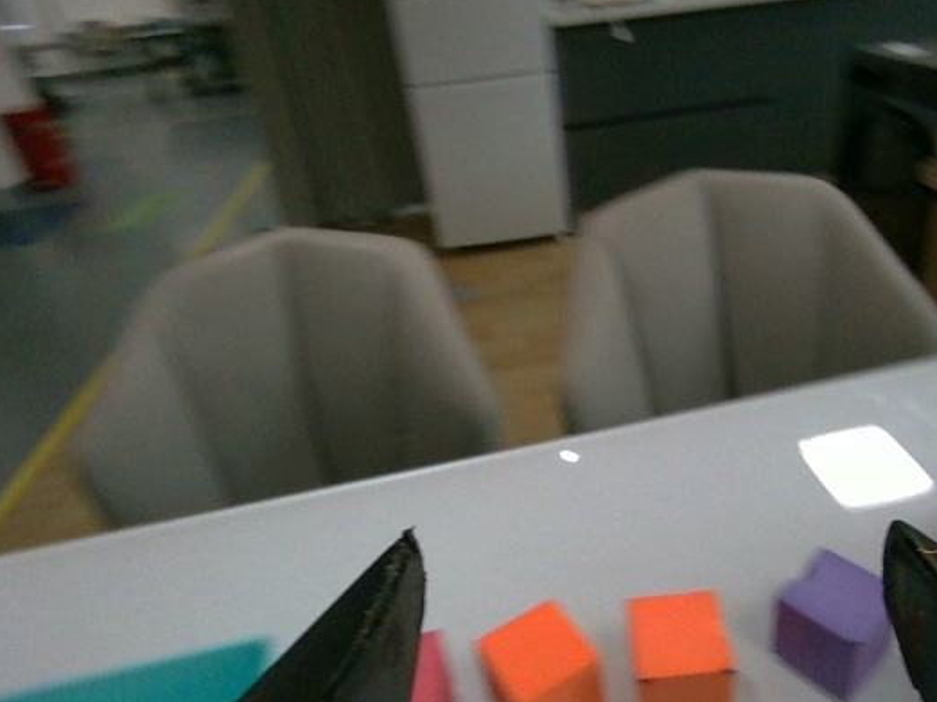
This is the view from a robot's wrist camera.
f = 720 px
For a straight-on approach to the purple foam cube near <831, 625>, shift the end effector 0.154 meters right and 0.280 meters down.
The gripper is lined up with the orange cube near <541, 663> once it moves 0.024 meters left and 0.296 meters down.
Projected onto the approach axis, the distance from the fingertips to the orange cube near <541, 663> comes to 0.209 meters.
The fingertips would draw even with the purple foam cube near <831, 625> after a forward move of 0.224 meters.
